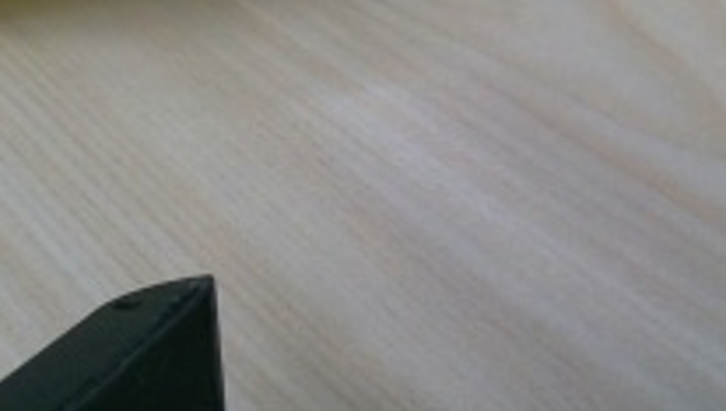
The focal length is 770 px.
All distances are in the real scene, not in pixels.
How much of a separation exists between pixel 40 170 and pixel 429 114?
0.244ft

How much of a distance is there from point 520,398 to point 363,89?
0.07m

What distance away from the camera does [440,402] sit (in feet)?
0.39

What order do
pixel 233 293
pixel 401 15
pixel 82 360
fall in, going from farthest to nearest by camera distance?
pixel 401 15 → pixel 233 293 → pixel 82 360

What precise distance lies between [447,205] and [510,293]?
0.067 feet

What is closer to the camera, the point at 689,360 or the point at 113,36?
the point at 689,360

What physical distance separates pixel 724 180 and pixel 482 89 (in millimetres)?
49

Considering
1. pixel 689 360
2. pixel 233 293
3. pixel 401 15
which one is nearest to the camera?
pixel 689 360

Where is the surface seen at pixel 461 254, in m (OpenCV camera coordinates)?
(0.017, 0.009, 0.132)

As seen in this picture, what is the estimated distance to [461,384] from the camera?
0.396ft

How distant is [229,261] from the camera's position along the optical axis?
139 mm

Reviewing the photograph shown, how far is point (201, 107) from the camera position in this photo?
15.7 centimetres

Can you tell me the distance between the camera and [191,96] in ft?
0.52

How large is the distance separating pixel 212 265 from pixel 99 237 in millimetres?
22

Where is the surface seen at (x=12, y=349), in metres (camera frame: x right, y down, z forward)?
(-0.058, 0.025, 0.138)

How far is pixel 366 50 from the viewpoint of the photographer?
0.16m

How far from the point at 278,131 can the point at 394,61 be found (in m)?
0.03

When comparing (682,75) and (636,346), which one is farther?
(682,75)

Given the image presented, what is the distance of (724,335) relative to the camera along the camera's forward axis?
11.6 centimetres

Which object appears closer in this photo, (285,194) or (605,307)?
(605,307)

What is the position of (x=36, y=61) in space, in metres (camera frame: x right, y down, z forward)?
(-0.065, -0.029, 0.170)

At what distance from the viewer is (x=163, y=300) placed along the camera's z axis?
0.275 ft

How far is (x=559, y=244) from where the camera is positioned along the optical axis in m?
0.13
